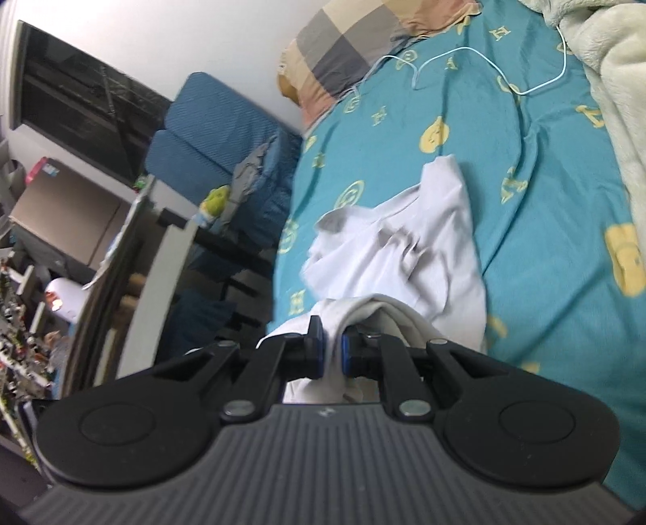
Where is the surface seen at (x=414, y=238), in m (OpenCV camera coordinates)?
(0.098, -0.014, 0.332)

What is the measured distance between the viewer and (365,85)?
765mm

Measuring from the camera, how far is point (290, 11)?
90.1 centimetres

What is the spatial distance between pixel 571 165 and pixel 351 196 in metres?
0.391

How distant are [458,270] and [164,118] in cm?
153.0

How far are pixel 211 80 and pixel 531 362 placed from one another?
147.9cm

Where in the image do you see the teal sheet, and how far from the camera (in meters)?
(545,202), 0.265 meters

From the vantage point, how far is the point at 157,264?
764mm

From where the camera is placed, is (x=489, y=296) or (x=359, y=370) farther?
(x=489, y=296)

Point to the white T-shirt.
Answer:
(412, 250)

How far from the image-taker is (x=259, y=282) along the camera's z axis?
1676 millimetres

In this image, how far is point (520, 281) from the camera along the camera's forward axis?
0.250 meters

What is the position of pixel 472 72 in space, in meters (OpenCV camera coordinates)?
(0.273, -0.336, 0.445)

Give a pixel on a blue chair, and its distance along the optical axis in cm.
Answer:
[209,133], 131.2 cm

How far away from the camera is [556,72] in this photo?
0.287 meters

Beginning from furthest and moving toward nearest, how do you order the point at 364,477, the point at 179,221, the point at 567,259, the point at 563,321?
the point at 179,221 > the point at 567,259 > the point at 563,321 > the point at 364,477

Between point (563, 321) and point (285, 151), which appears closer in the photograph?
point (563, 321)

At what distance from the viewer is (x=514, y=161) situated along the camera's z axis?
0.998 ft

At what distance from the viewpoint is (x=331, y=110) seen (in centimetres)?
86.1

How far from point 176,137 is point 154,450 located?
1.592m

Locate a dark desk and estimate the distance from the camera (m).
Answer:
(169, 242), 0.817 m
